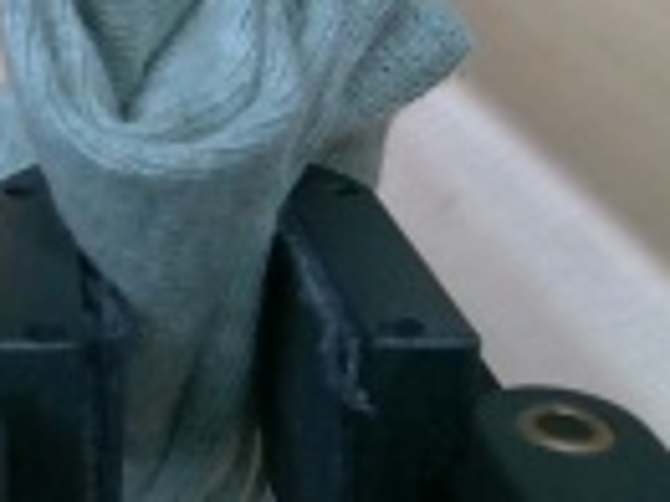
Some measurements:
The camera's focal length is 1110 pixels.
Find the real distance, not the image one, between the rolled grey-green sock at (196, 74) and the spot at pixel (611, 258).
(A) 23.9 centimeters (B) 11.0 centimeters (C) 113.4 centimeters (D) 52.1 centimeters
B
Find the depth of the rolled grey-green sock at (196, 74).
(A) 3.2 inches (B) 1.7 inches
A
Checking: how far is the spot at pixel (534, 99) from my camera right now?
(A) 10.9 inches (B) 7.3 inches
B
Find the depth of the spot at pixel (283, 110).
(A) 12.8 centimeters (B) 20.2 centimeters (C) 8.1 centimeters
C
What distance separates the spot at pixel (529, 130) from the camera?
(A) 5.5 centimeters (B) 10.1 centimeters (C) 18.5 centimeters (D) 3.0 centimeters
C
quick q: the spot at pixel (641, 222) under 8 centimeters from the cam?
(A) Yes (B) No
B
